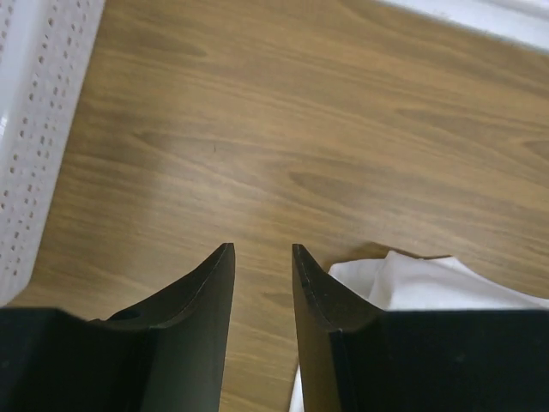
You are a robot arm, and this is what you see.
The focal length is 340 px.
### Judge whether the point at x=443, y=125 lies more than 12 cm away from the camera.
yes

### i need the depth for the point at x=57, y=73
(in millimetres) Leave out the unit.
202

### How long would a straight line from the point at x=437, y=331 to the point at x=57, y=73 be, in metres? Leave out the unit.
0.245

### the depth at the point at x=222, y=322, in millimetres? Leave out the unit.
115

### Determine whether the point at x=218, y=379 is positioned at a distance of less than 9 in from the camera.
yes

